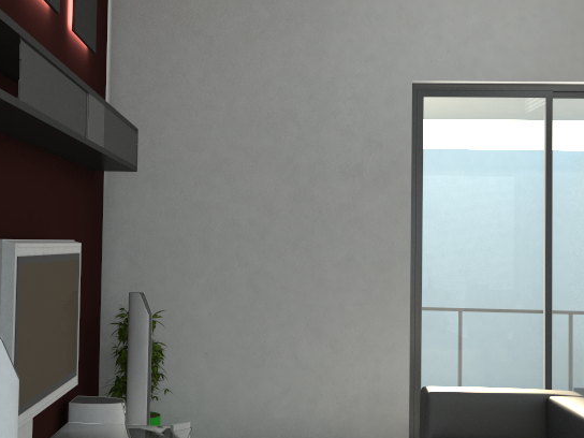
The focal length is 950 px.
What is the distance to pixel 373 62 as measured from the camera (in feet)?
23.1

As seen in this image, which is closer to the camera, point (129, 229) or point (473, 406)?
point (473, 406)

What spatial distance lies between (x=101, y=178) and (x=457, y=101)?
2.68m

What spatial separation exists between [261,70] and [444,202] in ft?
5.44

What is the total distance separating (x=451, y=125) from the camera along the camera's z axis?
714 cm

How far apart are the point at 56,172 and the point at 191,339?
205 centimetres

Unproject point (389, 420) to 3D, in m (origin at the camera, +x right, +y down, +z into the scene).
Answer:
(0.69, 1.44, 6.98)

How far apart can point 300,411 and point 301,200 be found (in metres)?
1.53

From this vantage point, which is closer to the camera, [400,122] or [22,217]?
[22,217]

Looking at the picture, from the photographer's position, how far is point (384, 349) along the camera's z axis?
22.9 feet

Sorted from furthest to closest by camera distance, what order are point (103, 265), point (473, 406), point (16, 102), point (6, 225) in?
point (103, 265), point (473, 406), point (6, 225), point (16, 102)

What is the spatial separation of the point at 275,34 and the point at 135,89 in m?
1.11

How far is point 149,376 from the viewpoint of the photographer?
6065mm

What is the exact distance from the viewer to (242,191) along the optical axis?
699 cm

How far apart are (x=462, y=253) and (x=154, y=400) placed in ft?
8.18

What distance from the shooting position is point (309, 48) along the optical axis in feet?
23.1

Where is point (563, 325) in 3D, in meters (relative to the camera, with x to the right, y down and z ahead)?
(1.94, 0.77, 7.15)

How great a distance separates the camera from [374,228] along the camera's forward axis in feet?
23.0

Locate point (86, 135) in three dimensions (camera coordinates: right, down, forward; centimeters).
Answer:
(-104, -42, 475)

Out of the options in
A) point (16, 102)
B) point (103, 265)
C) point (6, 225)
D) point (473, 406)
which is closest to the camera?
point (16, 102)

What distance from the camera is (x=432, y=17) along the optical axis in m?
7.05

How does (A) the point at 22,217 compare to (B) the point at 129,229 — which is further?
(B) the point at 129,229

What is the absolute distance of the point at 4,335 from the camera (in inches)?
149
